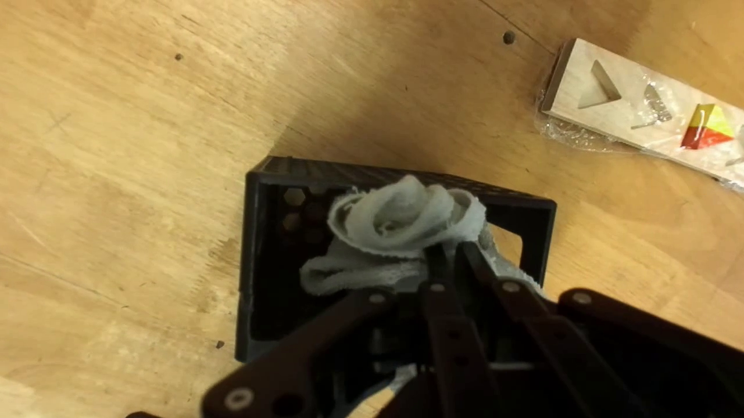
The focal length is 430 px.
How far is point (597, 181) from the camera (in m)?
0.343
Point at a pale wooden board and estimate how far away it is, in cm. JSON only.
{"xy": [613, 118], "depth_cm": 31.5}
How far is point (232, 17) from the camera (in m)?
0.271
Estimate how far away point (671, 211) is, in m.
0.361
